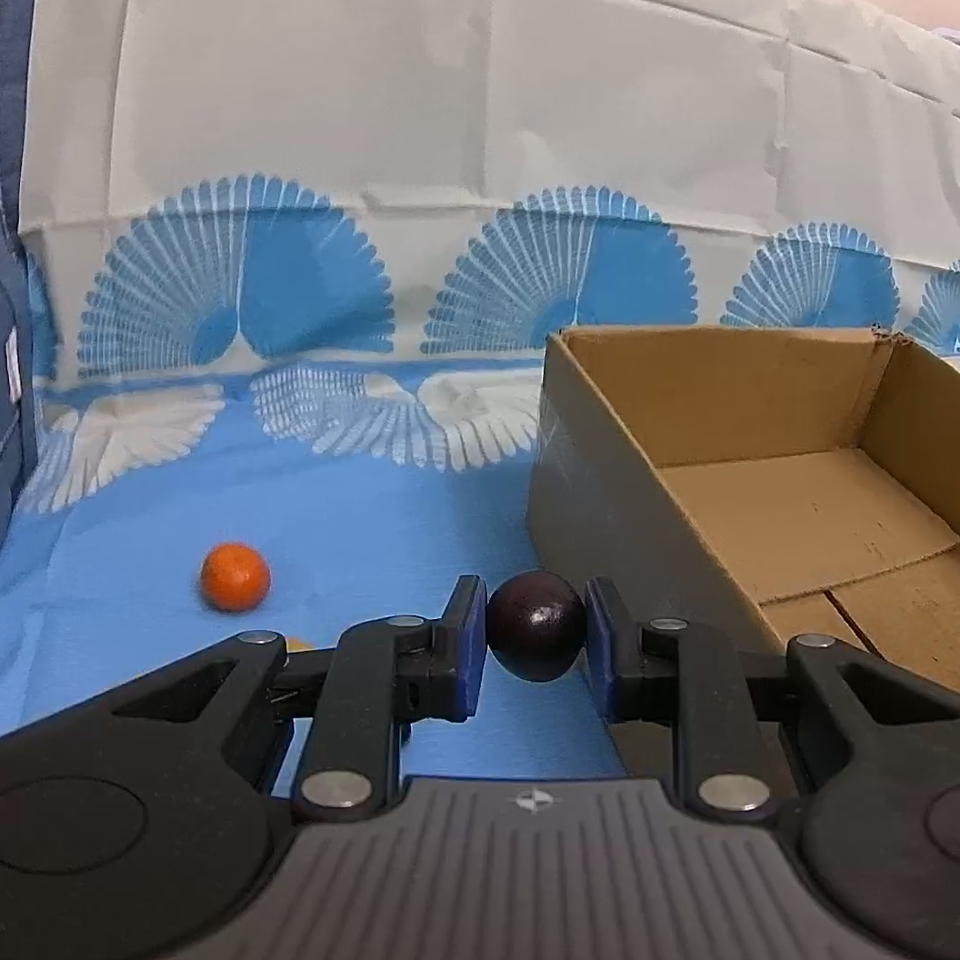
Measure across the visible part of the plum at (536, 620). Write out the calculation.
True span ≈ 2.5 cm
Endpoints: (536, 570), (536, 682)
Span in pixels = 682 − 570 = 112 px
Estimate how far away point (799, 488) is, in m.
0.454
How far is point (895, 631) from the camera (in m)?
0.341
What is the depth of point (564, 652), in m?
0.139
